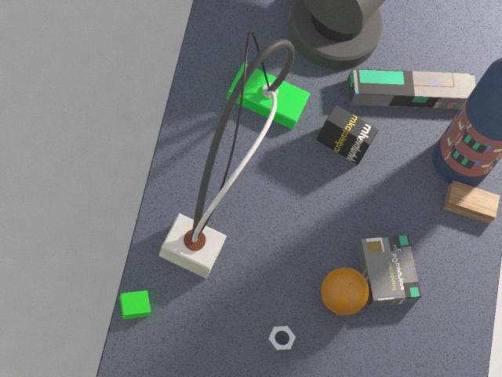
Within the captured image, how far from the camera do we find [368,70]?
1838 mm

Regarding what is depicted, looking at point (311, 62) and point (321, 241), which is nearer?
point (321, 241)

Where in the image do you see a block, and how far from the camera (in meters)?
[471, 202], 1.791 meters

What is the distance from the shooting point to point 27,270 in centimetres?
249.5

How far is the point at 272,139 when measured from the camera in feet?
5.924

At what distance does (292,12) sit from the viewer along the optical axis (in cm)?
186.0

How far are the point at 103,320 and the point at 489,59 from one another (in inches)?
38.56

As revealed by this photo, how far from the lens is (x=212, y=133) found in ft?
5.883

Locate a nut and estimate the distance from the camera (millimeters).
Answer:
[284,332], 1676 millimeters

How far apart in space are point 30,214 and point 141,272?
0.910 metres

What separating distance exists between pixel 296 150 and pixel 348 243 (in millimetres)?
159

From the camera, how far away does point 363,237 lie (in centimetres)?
176.6

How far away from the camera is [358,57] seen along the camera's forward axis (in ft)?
6.068

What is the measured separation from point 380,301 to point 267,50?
39.1cm

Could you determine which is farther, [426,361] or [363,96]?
[363,96]

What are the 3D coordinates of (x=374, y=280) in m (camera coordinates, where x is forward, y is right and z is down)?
(1.711, 0.170, 0.127)

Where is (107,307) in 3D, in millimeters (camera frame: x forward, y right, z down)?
(2492, -287, 238)

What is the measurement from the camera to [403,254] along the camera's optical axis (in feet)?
5.692
